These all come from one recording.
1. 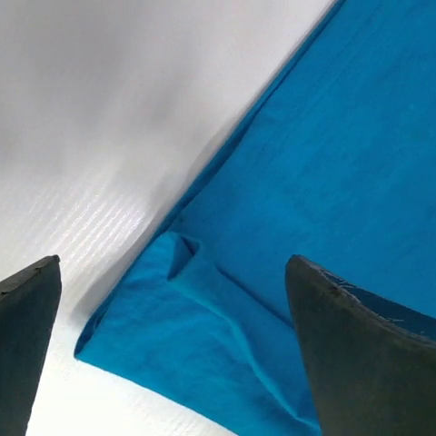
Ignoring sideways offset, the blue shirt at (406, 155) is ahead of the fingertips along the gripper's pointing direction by 3 inches.
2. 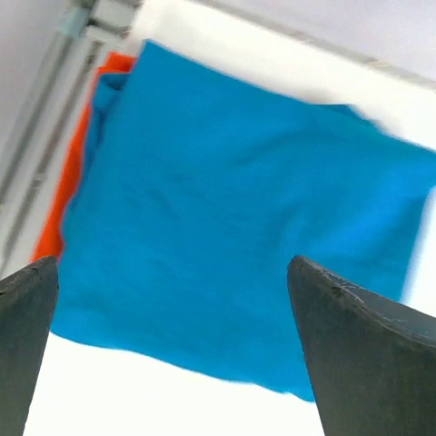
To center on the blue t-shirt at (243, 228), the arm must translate right.
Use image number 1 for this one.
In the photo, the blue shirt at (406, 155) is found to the right of the gripper.
